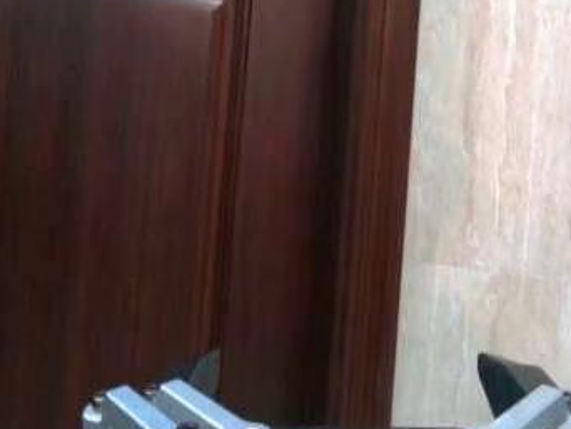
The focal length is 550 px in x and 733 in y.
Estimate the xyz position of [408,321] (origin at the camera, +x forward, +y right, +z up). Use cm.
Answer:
(65.4, 15.3, -9.7)

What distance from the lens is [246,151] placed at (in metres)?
0.717

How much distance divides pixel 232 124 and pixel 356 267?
0.219 m

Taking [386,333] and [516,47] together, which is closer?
[386,333]

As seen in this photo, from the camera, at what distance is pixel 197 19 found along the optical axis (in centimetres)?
70.3

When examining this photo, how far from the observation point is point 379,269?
2.059 feet

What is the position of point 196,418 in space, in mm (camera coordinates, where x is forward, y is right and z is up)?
(147, -23, -40)

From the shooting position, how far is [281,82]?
0.722 metres

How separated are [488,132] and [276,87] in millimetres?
280

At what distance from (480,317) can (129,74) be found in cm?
49.8

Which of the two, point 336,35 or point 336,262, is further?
point 336,35

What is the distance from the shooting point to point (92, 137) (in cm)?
68.5

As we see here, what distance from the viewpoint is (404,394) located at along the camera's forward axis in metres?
0.654

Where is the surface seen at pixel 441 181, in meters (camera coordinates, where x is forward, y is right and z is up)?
(0.659, 0.197, 0.032)

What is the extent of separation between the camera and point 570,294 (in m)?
0.692

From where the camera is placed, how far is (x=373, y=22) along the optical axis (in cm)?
63.1

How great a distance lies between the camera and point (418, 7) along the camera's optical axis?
0.631 meters

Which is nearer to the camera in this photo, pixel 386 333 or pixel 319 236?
pixel 386 333

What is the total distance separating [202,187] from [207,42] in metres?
0.142

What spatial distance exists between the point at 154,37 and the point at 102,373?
1.057 ft

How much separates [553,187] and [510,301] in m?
0.128
